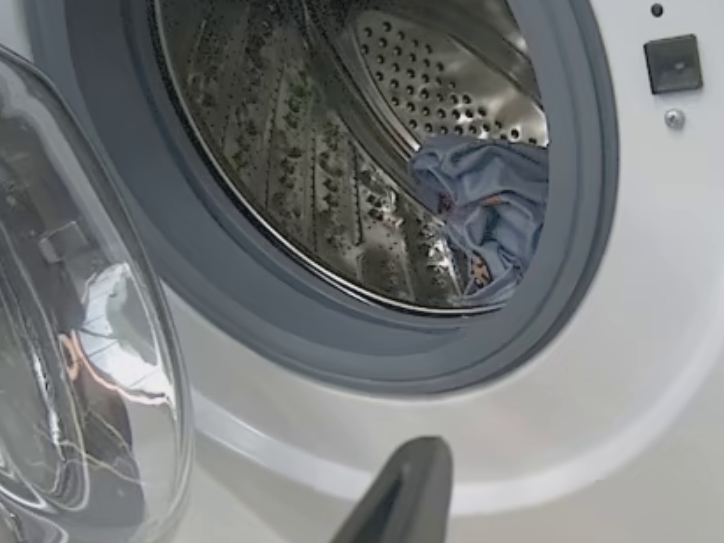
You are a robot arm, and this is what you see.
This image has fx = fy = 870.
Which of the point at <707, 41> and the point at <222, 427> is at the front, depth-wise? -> point at <707, 41>
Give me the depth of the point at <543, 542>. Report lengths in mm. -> 469
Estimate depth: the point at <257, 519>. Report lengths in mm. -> 609
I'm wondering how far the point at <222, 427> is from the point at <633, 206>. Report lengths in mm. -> 324
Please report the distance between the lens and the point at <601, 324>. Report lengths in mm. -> 405
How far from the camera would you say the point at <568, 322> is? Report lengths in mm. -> 418
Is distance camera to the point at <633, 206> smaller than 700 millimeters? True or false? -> true
